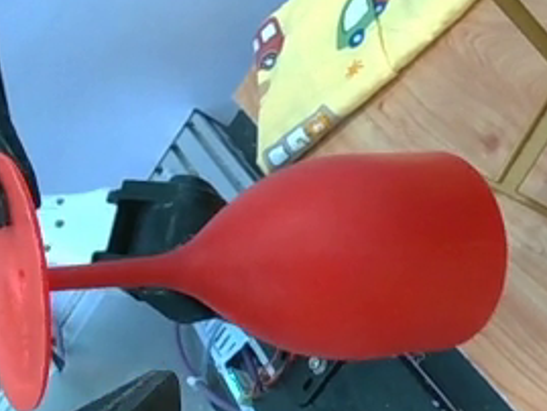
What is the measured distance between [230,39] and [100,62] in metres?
0.130

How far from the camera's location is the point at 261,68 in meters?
0.783

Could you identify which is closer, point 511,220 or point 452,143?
point 511,220

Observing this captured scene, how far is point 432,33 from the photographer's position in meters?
0.617

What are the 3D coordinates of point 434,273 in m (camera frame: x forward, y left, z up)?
(0.266, -0.055, -0.023)

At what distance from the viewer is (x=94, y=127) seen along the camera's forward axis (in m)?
0.858

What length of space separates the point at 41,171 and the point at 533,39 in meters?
0.583

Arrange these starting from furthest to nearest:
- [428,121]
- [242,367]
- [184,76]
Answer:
[184,76], [242,367], [428,121]

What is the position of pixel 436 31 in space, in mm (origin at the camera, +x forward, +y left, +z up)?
(615, -126, 134)

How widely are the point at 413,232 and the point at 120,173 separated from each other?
25.96 inches

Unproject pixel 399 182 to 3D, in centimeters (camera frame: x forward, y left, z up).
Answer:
(27.9, -4.5, 0.8)

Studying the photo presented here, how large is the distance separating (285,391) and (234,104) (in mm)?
372

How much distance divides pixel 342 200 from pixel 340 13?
0.481 meters

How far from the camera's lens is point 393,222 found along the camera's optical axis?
267mm

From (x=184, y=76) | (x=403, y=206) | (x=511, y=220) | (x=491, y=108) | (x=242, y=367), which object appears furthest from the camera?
(x=184, y=76)

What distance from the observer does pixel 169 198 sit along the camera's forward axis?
54.5cm

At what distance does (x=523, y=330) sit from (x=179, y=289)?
256 mm

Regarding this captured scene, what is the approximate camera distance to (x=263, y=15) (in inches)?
33.54

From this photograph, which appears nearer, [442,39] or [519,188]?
[519,188]

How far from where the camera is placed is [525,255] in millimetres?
471

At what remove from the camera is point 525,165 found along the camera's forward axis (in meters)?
0.500

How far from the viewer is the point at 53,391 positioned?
34.64 inches

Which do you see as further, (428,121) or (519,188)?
(428,121)
